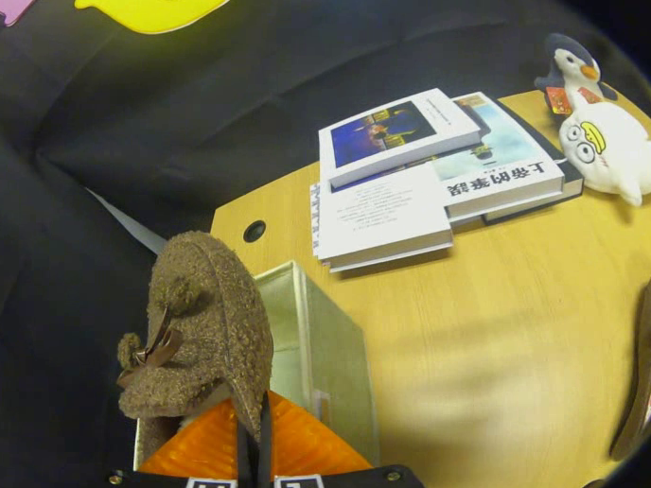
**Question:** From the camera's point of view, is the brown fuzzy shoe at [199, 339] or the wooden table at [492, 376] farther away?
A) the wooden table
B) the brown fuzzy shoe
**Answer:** A

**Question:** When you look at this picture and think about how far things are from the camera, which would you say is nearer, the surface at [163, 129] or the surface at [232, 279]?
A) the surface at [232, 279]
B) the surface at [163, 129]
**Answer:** A

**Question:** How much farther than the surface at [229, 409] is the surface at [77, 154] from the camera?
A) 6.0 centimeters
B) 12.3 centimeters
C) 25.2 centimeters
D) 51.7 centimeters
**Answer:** D

